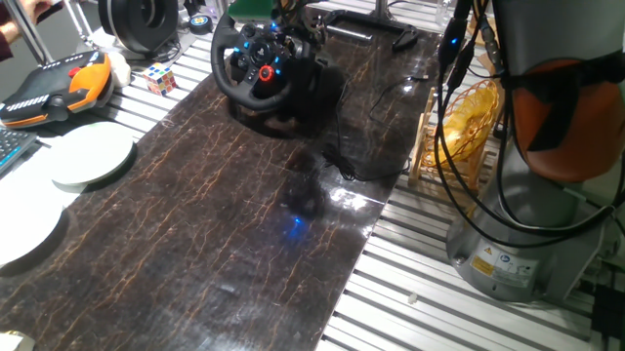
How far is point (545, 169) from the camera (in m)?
0.50
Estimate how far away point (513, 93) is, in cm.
50.2
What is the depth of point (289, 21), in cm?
80.2
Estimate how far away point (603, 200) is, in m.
0.50
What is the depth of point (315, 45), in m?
0.90
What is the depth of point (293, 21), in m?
0.81
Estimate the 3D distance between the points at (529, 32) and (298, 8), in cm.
45.0
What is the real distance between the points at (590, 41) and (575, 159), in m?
0.12
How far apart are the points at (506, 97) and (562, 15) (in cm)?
10.8
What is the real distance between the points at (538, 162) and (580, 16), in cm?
15.6
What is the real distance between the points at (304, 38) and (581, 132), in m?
0.55
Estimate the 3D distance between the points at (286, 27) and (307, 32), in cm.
7.9
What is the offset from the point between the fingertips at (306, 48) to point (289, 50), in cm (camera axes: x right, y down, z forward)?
-3.5, 0.4, 0.1
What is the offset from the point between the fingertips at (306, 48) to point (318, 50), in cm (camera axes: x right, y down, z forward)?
2.6, 1.2, -2.8
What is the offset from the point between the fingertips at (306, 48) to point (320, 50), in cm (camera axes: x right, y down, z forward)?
3.1, 1.1, -2.5
